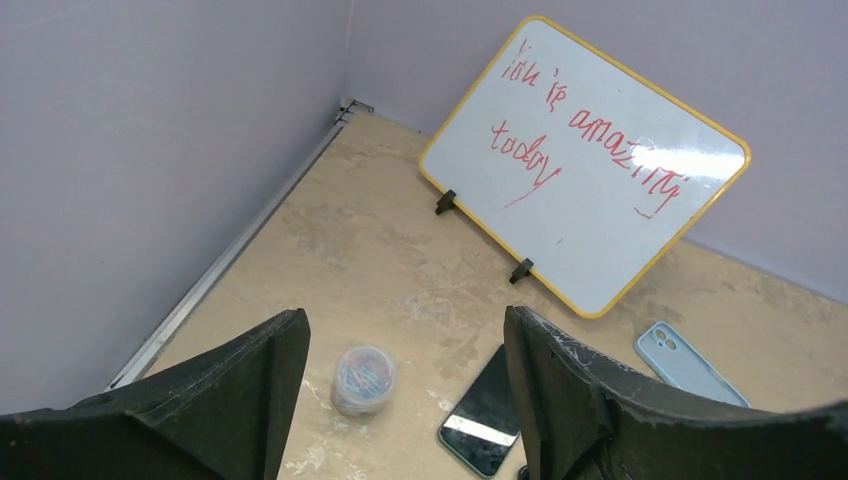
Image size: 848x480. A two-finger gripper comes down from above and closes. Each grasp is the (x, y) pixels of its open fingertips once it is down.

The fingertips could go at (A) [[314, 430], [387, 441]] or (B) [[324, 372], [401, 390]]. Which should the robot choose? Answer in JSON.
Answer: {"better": "B", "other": "misses"}

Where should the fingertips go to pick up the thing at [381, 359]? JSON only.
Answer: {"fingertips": [[324, 373], [399, 397]]}

